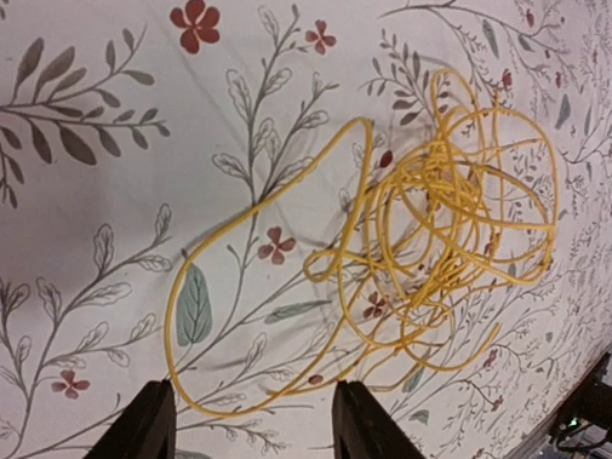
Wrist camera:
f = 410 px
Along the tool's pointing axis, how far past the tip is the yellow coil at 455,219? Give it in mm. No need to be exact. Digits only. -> 101
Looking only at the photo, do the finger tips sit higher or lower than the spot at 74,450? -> Higher
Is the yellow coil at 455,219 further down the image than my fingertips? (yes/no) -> No
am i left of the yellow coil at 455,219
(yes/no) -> Yes
